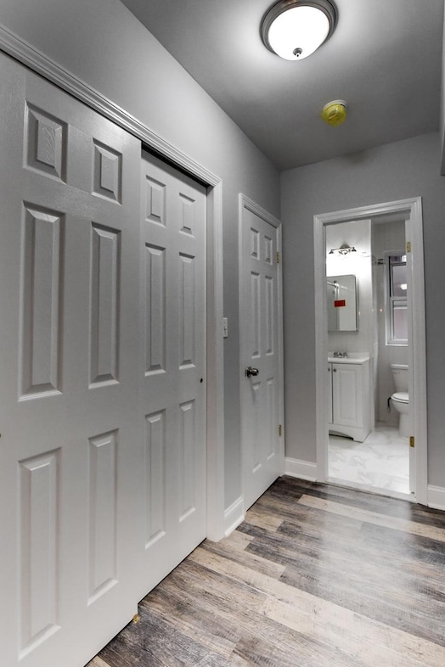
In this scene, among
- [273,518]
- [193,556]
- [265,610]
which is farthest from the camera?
[273,518]

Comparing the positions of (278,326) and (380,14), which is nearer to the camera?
(380,14)

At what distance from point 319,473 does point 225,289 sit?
1.67 meters

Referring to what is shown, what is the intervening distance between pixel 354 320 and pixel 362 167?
6.20 feet

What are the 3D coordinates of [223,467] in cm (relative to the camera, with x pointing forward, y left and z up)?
(208, 0, -75)

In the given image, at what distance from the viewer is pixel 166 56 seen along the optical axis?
5.38ft

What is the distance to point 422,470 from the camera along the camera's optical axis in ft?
8.13

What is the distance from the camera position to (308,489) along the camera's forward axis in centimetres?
271

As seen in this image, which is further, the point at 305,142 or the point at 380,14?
the point at 305,142

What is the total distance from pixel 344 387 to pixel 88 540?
3061 mm

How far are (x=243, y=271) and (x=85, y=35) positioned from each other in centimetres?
141

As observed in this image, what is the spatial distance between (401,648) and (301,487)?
1.33m

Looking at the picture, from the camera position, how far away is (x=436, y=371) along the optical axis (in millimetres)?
2436

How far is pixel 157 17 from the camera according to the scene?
1.46 meters

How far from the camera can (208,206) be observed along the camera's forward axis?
2022 millimetres

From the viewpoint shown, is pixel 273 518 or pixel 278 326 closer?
pixel 273 518

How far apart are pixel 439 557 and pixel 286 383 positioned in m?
1.39

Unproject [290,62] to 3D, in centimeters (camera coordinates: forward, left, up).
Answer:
(172, -33, 134)

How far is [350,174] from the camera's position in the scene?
2.68m

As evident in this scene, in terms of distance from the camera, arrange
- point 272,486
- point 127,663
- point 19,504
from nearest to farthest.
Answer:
point 19,504 < point 127,663 < point 272,486

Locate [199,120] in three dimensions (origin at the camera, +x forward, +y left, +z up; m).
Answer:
(1.89, 0.12, 1.16)

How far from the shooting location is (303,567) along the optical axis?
1.85m

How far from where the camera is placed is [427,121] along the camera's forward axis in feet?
7.39
